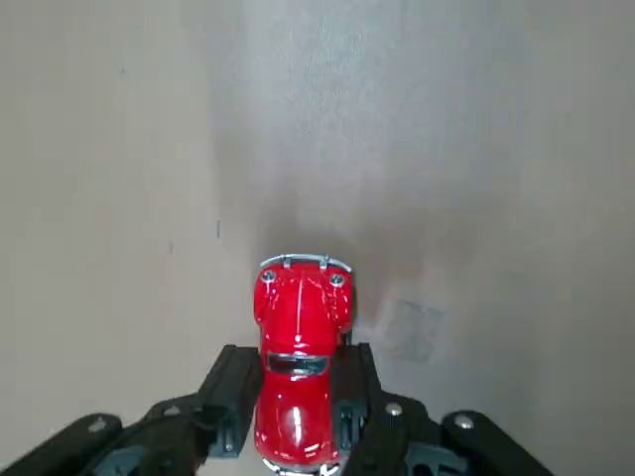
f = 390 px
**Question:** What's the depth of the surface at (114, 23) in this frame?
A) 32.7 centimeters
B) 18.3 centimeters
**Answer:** B) 18.3 centimeters

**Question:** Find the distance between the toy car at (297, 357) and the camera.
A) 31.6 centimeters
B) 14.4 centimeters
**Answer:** B) 14.4 centimeters

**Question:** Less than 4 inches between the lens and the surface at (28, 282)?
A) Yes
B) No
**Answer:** B) No

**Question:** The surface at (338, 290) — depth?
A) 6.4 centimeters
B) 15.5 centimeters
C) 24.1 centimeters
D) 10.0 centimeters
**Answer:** B) 15.5 centimeters

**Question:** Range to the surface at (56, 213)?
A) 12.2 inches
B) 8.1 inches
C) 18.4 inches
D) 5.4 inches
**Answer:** B) 8.1 inches

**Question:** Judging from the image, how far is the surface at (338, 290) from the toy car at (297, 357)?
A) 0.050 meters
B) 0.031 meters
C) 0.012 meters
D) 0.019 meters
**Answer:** B) 0.031 meters

